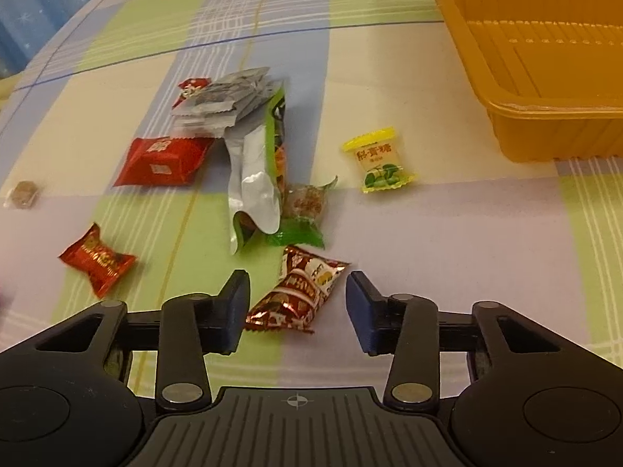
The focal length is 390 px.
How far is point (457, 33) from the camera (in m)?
0.182
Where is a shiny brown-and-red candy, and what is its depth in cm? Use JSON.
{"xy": [296, 294], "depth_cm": 16.8}
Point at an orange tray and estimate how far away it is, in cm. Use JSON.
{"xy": [612, 133], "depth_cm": 16.1}
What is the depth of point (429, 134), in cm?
23.0
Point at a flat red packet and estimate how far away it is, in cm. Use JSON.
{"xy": [164, 163], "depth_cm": 23.0}
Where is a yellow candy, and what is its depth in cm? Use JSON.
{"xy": [379, 159], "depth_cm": 21.1}
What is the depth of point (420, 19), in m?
0.309
